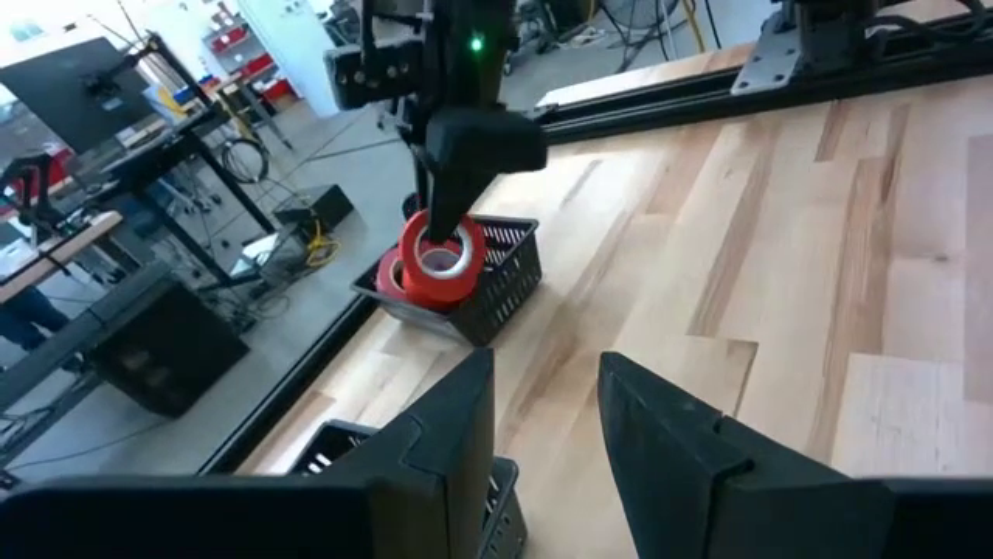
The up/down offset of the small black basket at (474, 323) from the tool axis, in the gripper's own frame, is 10.5 centimetres down.
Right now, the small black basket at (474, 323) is 27.8 centimetres from the gripper tips.
